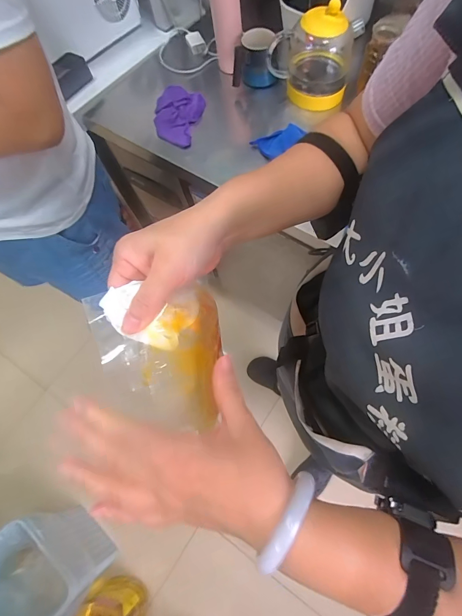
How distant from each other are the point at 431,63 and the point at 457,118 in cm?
7.1

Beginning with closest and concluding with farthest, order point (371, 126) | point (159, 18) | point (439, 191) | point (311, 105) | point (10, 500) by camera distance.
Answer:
point (439, 191) → point (371, 126) → point (311, 105) → point (159, 18) → point (10, 500)

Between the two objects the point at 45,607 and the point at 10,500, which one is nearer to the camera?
the point at 45,607

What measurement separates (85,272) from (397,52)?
691 mm

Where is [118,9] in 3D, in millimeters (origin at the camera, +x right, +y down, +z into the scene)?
(-282, -785, 884)

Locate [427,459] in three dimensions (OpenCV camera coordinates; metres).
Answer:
(0.141, 0.106, 0.217)

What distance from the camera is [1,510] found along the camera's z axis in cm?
138.0

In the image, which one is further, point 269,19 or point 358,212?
point 269,19

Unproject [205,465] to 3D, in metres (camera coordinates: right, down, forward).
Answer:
(-0.013, 0.098, 0.211)

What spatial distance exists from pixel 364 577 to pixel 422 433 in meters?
0.098

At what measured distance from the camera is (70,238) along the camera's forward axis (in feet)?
2.249

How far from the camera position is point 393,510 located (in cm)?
24.1

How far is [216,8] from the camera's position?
2.381 ft

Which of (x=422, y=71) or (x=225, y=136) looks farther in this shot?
(x=225, y=136)

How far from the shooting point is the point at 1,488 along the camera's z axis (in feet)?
4.713

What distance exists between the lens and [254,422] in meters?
0.237

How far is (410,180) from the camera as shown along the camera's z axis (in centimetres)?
21.3

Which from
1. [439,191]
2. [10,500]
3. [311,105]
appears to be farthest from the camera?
[10,500]

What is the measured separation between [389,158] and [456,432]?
20.1cm

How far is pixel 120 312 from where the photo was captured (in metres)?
0.266

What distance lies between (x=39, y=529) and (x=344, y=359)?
1066 millimetres

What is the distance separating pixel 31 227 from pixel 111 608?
103.4cm

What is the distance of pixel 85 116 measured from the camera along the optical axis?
0.875 meters
